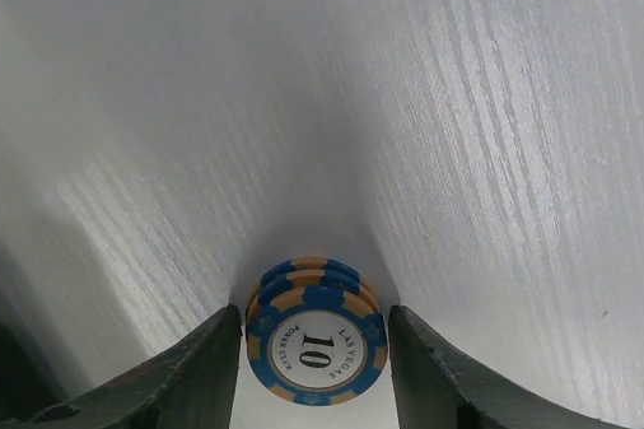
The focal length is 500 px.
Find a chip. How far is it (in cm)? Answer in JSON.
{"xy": [317, 340], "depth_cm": 13.7}
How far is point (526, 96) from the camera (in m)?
0.121
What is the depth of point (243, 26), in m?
0.115
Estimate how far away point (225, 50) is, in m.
0.117
